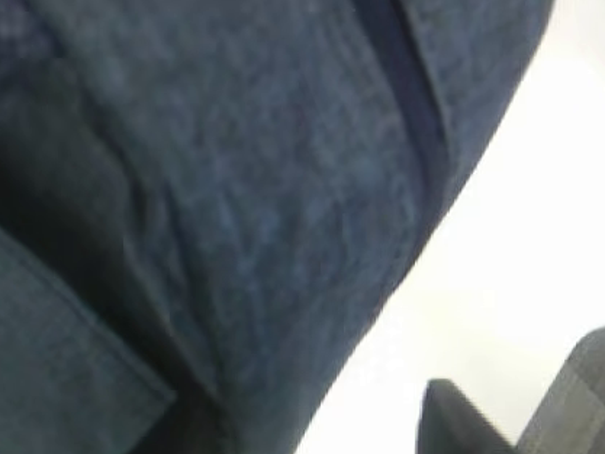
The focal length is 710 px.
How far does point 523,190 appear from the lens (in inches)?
13.62

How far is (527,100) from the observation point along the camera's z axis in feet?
1.22

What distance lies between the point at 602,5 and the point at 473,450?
403 mm

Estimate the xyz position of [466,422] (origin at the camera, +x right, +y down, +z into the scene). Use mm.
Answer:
(24, 28, 102)

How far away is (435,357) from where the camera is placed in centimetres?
29.2

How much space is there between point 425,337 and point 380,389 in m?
0.03

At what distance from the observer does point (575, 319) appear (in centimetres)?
33.0

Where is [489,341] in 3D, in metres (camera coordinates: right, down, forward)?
(0.081, 0.049, 0.306)

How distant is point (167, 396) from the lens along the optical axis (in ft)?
0.39

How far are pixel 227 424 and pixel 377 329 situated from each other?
180 mm

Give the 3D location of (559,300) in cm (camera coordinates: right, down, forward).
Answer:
(11.9, 3.4, 33.0)

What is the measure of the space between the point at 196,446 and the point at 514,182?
281 millimetres

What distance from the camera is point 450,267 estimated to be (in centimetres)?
31.2

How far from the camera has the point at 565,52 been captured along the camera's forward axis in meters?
0.40

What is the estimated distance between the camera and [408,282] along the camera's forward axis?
0.30 m

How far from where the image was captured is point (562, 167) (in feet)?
1.19
